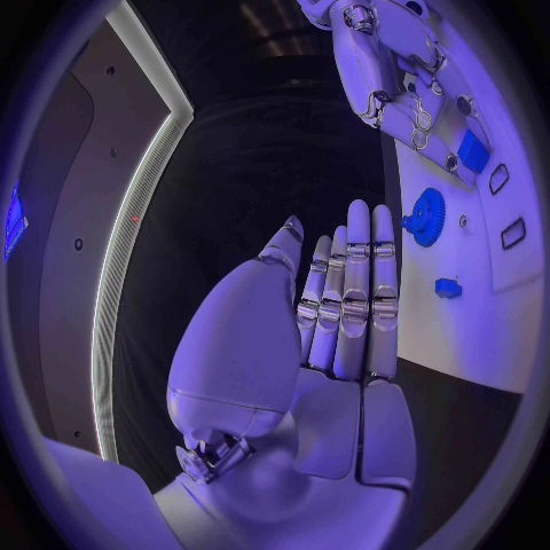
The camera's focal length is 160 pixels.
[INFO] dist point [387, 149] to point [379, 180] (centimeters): 30.6
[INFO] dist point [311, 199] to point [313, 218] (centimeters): 6.8
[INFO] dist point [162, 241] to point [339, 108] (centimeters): 120.8
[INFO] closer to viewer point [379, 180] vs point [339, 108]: point [379, 180]
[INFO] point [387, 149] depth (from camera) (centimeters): 28.3
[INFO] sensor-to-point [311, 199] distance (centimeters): 59.3
